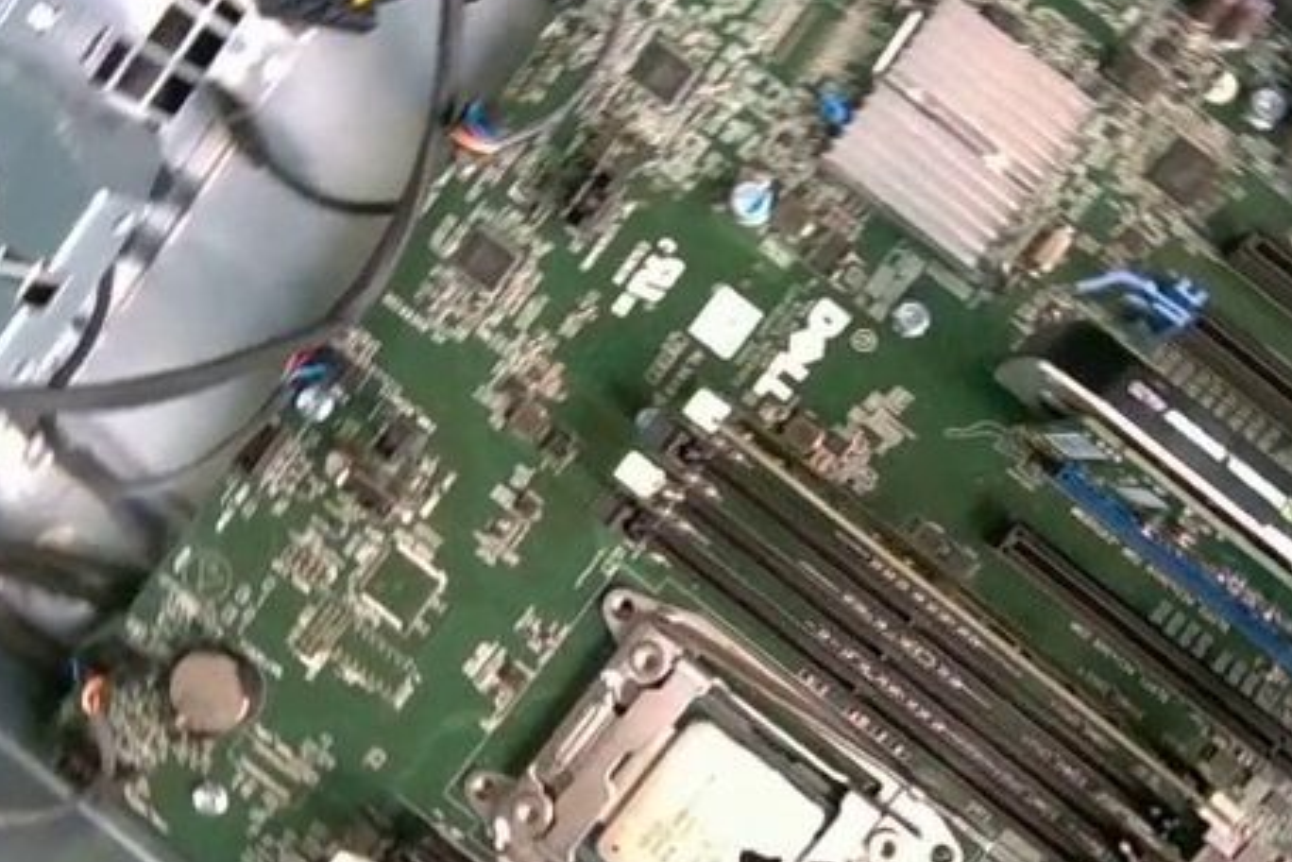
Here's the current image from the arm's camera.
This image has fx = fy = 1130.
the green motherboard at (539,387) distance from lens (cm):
26.8
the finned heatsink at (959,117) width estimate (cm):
4.4
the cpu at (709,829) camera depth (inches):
10.4
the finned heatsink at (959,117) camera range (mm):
245
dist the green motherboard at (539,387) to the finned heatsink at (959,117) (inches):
4.5
